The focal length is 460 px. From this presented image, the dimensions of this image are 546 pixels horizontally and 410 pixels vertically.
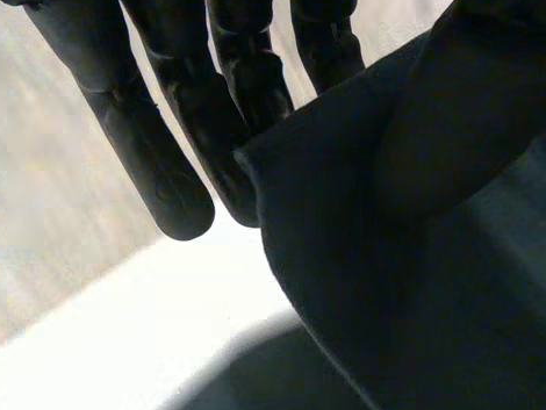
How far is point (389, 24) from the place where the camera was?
0.611 m

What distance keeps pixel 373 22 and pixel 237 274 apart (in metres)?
0.391

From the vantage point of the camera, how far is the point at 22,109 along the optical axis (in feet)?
1.708

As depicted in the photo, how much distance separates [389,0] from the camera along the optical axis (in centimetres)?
60.3

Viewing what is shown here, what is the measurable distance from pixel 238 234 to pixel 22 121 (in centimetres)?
26.7

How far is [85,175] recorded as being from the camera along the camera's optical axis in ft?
1.816

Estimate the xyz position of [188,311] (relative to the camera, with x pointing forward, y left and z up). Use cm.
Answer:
(41.3, 7.5, -9.7)

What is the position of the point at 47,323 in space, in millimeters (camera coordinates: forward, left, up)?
(580, 281, -149)

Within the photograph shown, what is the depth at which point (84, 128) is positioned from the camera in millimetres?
541

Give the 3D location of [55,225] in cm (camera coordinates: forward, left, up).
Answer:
(55.7, 25.7, -2.6)

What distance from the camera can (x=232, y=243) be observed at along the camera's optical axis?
19.33 inches

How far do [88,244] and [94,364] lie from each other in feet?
0.607

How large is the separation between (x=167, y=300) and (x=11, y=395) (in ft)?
0.633

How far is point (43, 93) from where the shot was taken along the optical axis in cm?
52.2

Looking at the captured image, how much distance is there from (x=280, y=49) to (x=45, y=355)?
0.452 m

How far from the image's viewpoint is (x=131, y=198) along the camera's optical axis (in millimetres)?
573

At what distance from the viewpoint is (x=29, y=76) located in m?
0.515

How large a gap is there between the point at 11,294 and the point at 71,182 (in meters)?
0.155
